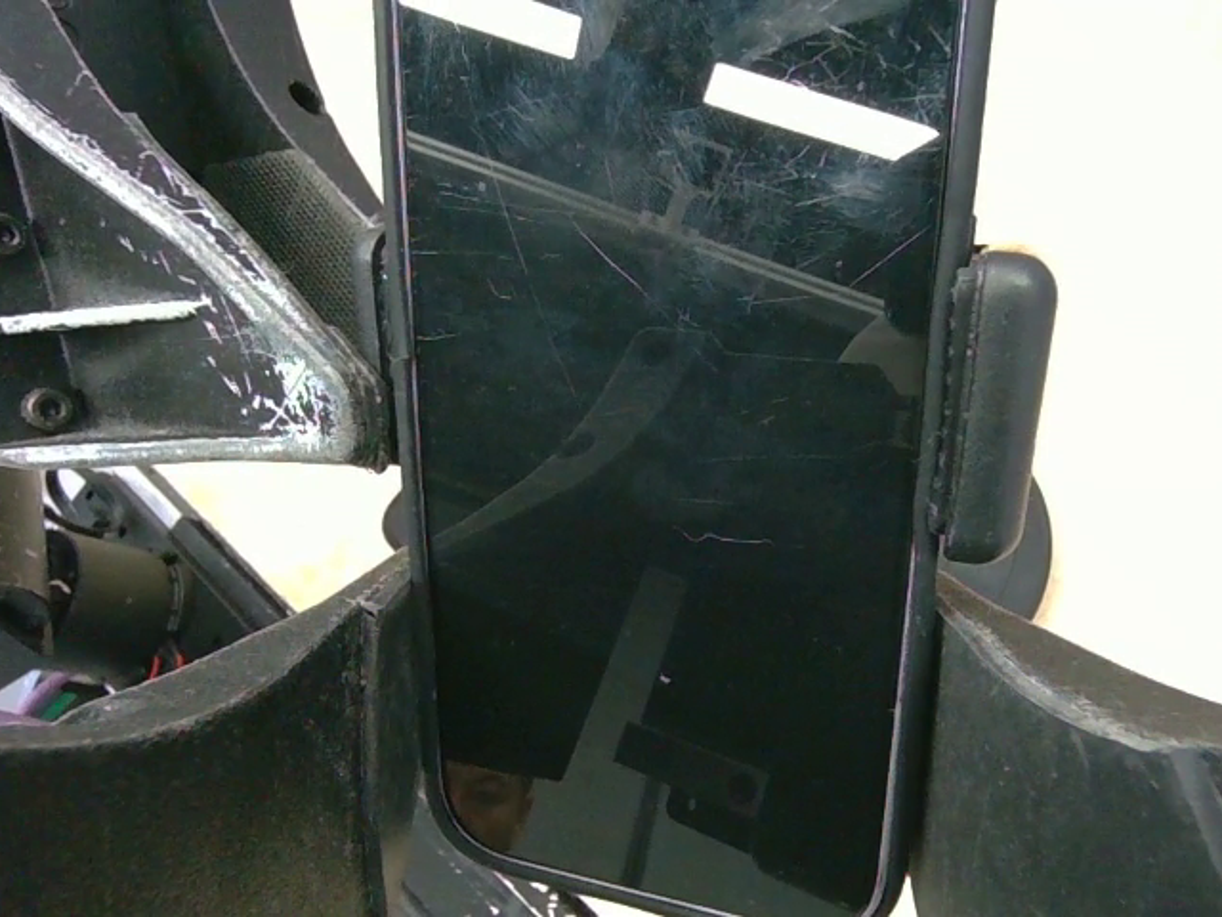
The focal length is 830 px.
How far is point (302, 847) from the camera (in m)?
0.086
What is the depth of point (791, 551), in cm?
10.1
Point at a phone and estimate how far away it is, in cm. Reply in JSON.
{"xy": [682, 170], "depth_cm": 9.3}
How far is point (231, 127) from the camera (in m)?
0.159
